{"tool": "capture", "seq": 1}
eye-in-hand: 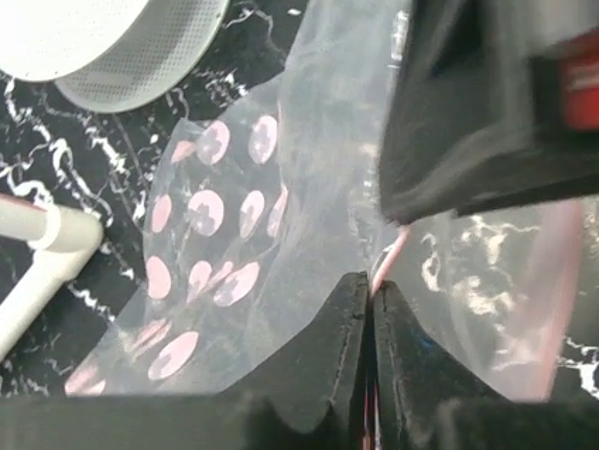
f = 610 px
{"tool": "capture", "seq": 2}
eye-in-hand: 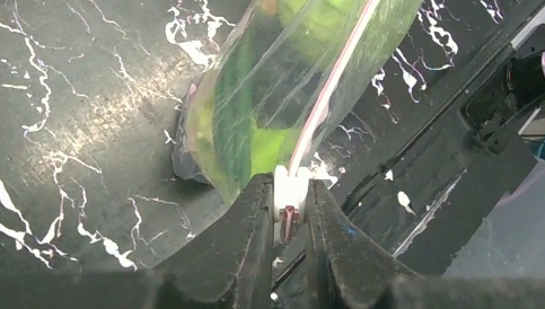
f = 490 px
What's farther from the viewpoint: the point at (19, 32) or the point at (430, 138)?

The point at (430, 138)

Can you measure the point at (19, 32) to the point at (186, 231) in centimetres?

21.4 cm

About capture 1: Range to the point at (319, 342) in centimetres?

10.1 cm

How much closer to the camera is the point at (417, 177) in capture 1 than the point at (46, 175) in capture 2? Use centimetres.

27.9 cm

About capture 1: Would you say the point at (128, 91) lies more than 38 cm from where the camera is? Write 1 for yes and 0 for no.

1

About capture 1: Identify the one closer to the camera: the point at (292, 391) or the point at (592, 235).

The point at (292, 391)

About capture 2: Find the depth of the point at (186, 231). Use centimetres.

42.4 cm

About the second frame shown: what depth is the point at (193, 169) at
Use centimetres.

42.2 cm

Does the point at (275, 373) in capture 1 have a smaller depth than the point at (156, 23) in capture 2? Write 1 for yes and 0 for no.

1

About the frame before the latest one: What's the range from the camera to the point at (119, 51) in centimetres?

50.8 cm

